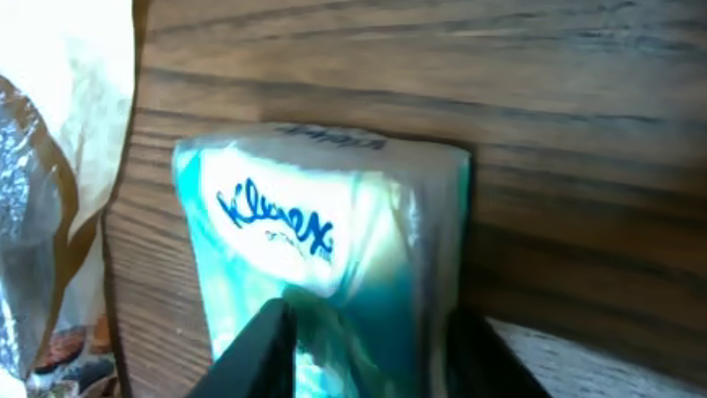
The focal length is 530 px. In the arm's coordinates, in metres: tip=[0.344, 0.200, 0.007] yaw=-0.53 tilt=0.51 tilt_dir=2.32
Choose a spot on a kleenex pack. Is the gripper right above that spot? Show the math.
Kleenex pack: at (311, 228)
Where the gripper would land: (384, 328)
Error right in the image: about -0.010 m
Error up in the image: about 0.021 m
Image right, in the arm's axes = (cos(yaw), sin(yaw)) = (cos(-0.53), sin(-0.53)) = (0.863, -0.506)
Image up, in the arm's axes = (-sin(yaw), cos(yaw)) = (0.506, 0.863)
Move = error right * image right + error up * image up = -0.010 * (0.863, -0.506) + 0.021 * (0.506, 0.863) = (0.002, 0.023) m
Target = tip + move = (0.344, 0.200) + (0.002, 0.023) = (0.346, 0.223) m
Distance to move = sqrt(0.002^2 + 0.023^2) = 0.023 m
Lined up (within 0.02 m)? 0.023 >= 0.02, so no
